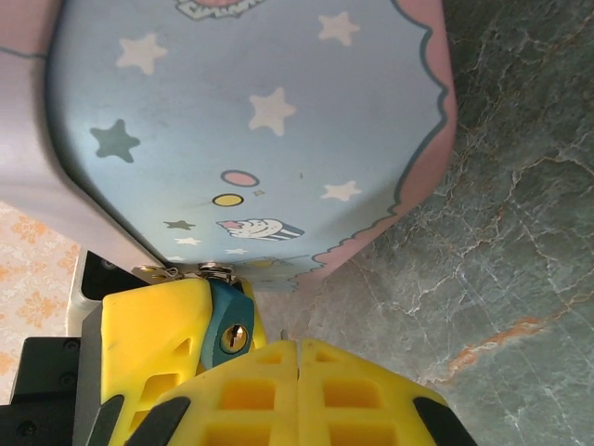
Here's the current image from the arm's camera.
Estimate depth: the spot at pixel (214, 299).
(a) 20.5 cm
(b) 10.7 cm

(b)

camera to the spot at pixel (337, 402) longer than camera to the spot at pixel (425, 271)?
(a) No
(b) Yes

(a)

Is the spot at pixel (484, 163) or the padlock at (225, 314) the nearer one?
(a) the spot at pixel (484, 163)
(b) the padlock at (225, 314)

(b)

Which is nearest the camera out of the spot at pixel (545, 72) and the spot at pixel (428, 371)?
(a) the spot at pixel (428, 371)
(b) the spot at pixel (545, 72)

(b)

depth of the spot at pixel (410, 43)
(a) 26.6 cm
(b) 6.5 cm
(c) 13.1 cm

(b)

